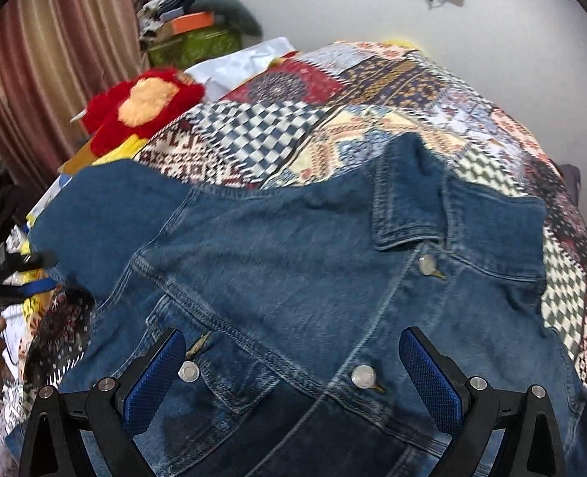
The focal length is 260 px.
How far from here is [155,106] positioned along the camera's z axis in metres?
0.430

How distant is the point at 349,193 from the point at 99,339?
273 mm

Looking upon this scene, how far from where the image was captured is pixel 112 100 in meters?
0.410

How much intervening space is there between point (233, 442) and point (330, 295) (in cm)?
12.2

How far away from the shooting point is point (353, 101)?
401 mm

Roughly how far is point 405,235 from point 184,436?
0.704 feet

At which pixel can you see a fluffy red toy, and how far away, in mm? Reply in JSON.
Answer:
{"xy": [140, 104], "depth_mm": 412}

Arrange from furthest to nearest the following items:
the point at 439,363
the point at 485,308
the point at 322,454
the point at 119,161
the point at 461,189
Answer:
the point at 119,161, the point at 461,189, the point at 485,308, the point at 322,454, the point at 439,363

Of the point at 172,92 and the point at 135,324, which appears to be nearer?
the point at 135,324

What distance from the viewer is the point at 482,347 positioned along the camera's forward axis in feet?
0.469

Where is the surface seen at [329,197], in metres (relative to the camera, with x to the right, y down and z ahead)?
(0.031, -0.035, 0.217)

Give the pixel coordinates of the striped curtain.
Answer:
(49,71)

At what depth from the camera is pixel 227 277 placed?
0.199 m

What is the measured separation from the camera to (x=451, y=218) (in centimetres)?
18.5

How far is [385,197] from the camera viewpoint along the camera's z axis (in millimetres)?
192

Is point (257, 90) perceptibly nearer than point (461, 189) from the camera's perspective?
No

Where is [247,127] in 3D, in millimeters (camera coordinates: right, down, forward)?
(-62, -154, 325)

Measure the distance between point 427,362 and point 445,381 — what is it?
1.4 cm

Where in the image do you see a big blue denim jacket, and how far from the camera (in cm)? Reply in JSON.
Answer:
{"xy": [310, 298], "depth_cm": 17.8}

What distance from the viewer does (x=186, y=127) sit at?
319 mm
